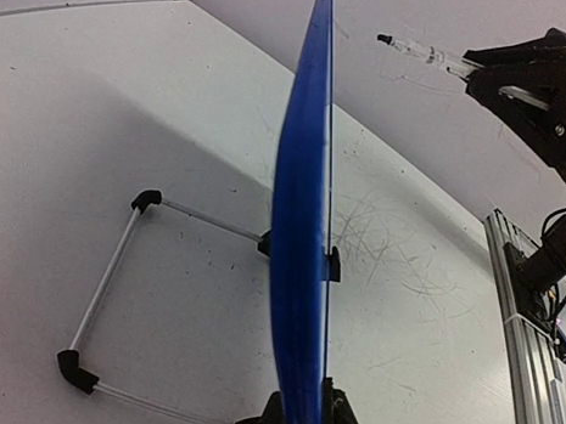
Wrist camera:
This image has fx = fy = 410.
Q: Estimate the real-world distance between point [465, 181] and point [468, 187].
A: around 14 mm
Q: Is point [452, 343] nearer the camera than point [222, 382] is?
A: no
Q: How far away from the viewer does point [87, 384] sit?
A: around 184 mm
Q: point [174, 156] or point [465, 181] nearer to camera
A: point [174, 156]
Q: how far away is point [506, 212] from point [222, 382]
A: around 686 mm
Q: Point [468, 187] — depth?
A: around 731 mm
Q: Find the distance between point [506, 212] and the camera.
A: around 723 mm
